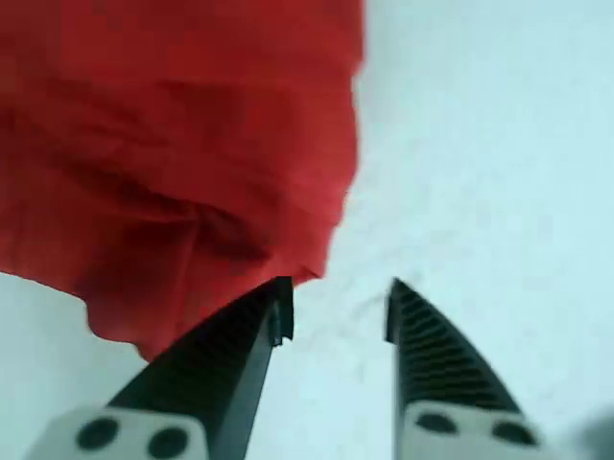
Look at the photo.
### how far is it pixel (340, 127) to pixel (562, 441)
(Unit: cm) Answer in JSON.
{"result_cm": 19.3}

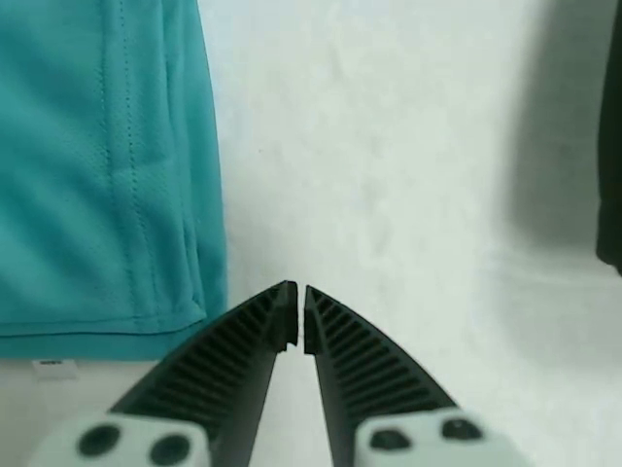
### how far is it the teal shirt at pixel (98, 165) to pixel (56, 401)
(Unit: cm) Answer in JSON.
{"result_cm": 8.6}

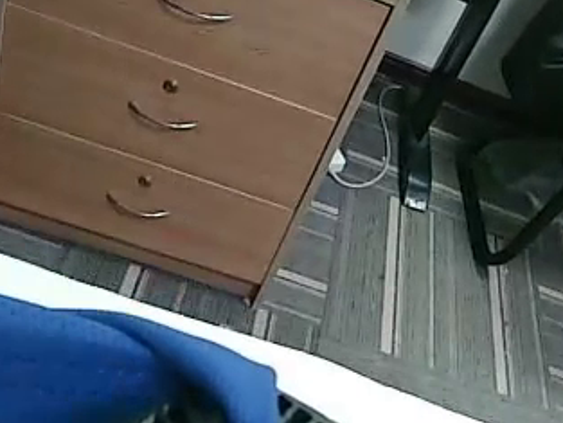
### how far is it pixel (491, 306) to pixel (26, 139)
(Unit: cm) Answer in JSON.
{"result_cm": 90.3}

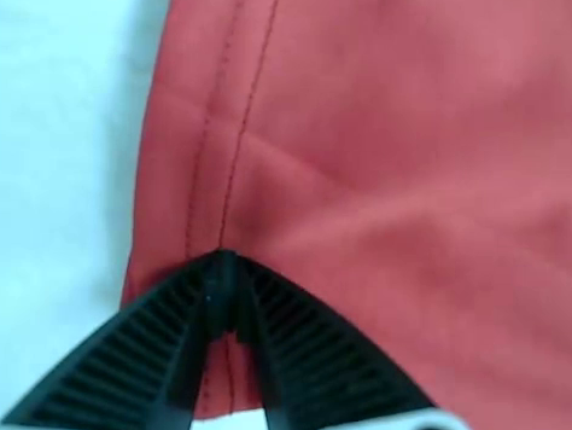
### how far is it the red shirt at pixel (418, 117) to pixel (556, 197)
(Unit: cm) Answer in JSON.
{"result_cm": 3.9}

